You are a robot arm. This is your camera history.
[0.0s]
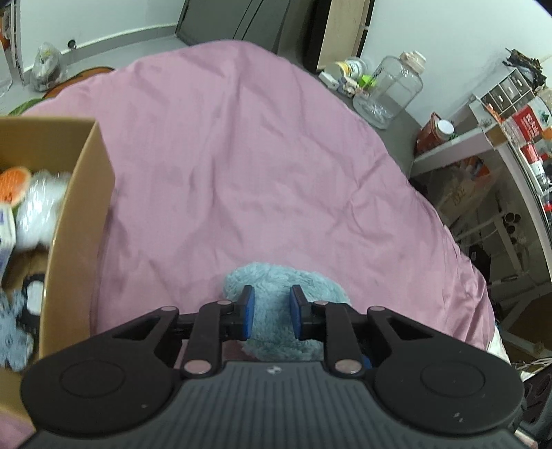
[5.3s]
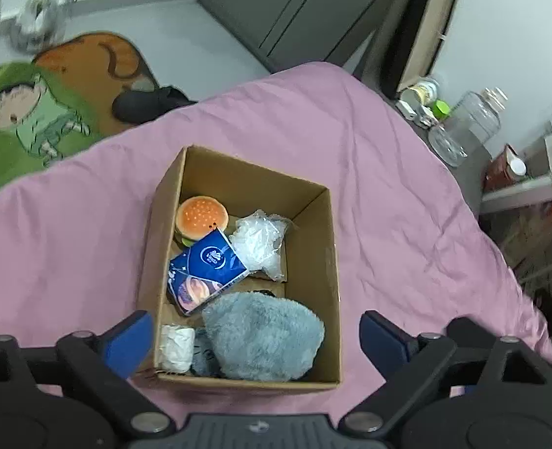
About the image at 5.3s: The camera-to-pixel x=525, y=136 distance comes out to 91.4 centimeters.
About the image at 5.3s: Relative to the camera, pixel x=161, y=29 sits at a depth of 119.0 centimeters.
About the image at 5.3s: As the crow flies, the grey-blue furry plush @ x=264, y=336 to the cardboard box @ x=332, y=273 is 9.3 centimeters.
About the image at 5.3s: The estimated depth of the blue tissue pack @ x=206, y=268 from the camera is 31.6 centimeters.
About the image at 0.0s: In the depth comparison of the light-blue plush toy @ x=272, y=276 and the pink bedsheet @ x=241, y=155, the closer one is the light-blue plush toy.
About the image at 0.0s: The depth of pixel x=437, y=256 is 36.1 centimeters.
